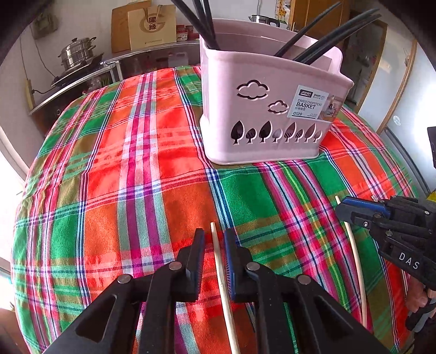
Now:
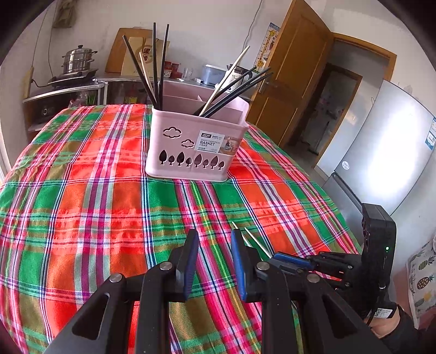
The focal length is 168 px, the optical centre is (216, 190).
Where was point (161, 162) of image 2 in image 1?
[235, 141]
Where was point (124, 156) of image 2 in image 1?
[166, 139]
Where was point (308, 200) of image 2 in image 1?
[391, 171]
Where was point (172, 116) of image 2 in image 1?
[252, 61]
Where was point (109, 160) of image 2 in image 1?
[144, 150]
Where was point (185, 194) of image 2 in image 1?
[281, 188]
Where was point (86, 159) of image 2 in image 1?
[107, 158]
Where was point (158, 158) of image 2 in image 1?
[229, 136]
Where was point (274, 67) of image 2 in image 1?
[300, 15]
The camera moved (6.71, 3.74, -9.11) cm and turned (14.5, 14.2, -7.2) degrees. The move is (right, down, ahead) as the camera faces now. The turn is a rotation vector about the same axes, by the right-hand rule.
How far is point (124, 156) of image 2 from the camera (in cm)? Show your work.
In image 1: (166, 139)
Lens distortion: too large to triangulate
Depth by eye ≈ 26.5 cm
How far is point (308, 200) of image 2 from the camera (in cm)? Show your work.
In image 1: (391, 171)
Lens distortion: too large to triangulate
Depth by eye ≈ 35.5 cm
